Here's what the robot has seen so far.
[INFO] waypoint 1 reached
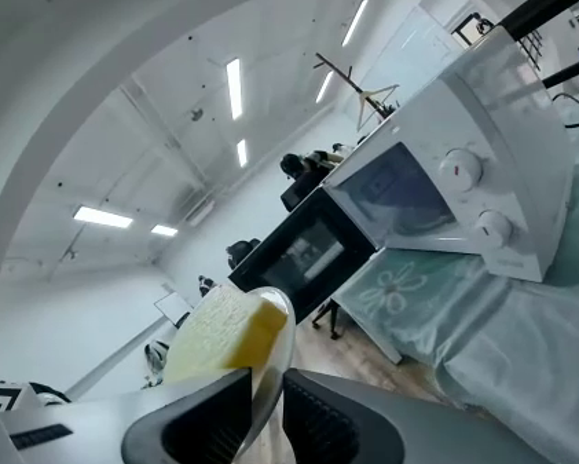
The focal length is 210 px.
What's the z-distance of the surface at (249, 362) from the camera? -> 10.4 centimeters
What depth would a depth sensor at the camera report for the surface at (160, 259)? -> 479.4 centimeters
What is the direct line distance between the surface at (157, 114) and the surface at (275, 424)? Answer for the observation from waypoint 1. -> 372.3 centimeters
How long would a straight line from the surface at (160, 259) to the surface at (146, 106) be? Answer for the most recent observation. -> 387.5 centimeters
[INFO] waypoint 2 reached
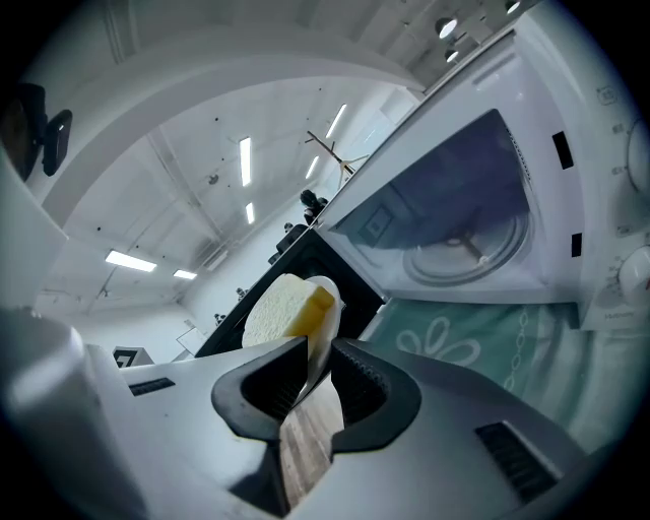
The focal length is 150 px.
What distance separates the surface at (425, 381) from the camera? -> 4.3 centimeters
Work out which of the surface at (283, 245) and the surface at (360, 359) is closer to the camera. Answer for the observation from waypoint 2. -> the surface at (360, 359)
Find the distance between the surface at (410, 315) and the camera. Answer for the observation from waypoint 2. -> 25.8 centimeters
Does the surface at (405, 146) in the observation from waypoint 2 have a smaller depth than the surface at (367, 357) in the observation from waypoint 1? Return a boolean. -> true
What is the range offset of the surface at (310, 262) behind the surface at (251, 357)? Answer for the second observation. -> 22.3 centimeters
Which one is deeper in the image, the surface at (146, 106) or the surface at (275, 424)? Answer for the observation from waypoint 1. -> the surface at (146, 106)
